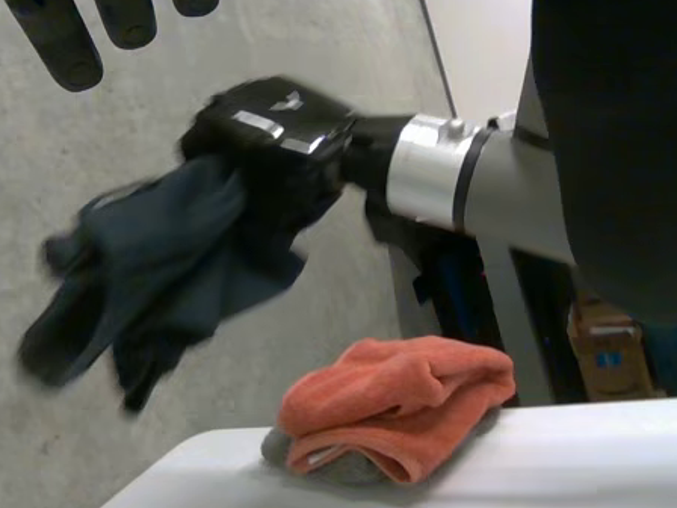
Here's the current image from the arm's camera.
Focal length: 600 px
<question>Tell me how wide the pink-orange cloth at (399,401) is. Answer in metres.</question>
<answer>0.235m</answer>
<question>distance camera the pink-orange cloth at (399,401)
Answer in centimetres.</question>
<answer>56.9cm</answer>
